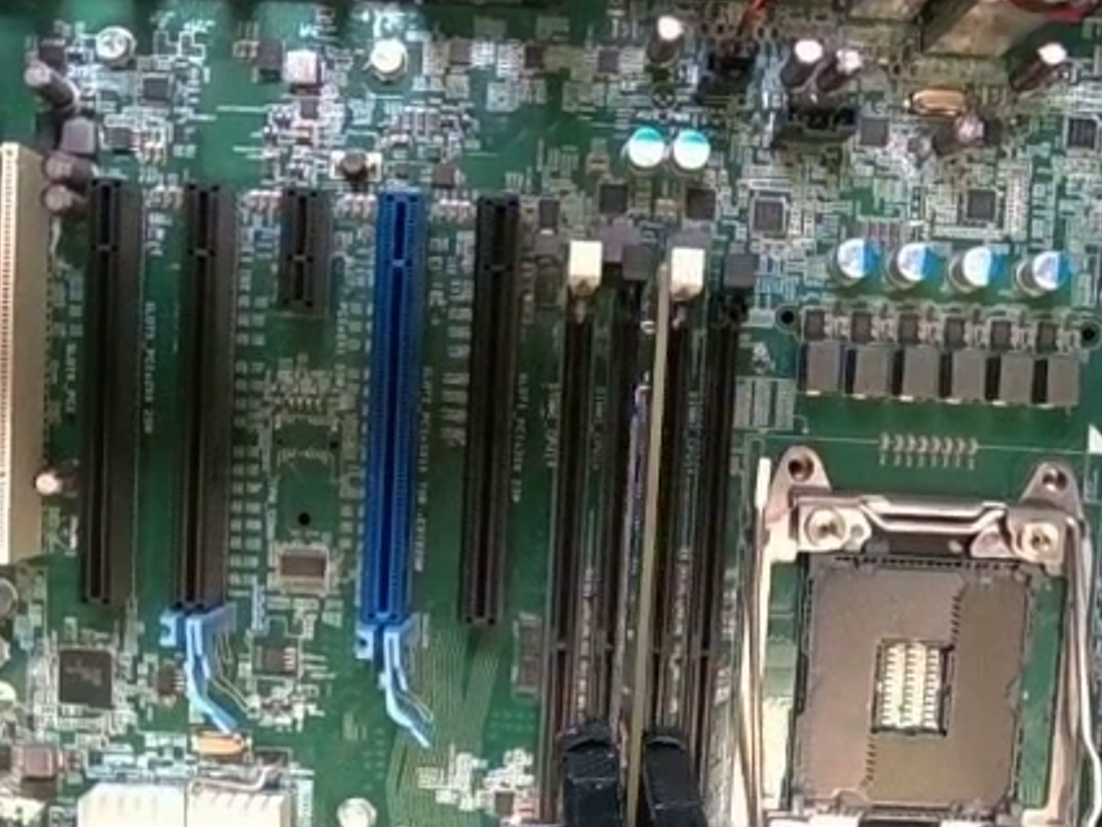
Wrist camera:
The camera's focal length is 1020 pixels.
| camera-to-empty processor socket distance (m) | 0.224 |
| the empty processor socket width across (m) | 0.047 |
